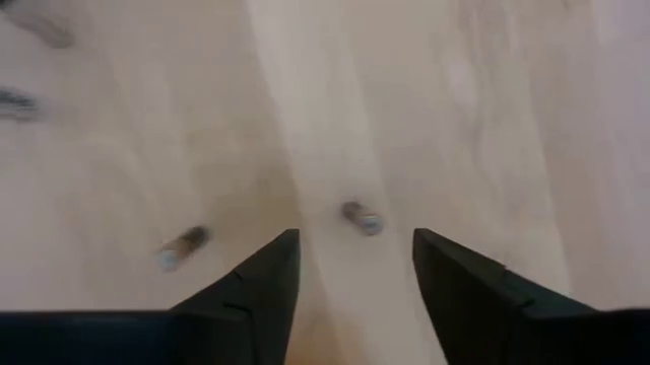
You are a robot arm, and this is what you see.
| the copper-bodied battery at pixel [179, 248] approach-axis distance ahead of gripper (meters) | 0.034 |
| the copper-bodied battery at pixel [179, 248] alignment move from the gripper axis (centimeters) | 7.9 left, then 2.5 down |
